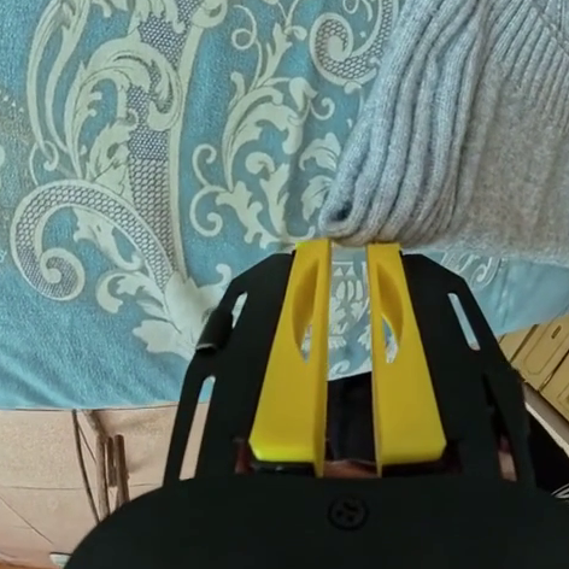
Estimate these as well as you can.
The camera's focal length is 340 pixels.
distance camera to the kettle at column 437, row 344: Not in frame.
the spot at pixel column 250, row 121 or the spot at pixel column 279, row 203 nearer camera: The spot at pixel column 250, row 121.
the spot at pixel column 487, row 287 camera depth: 38.5 cm.
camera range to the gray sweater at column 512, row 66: 20.8 cm.
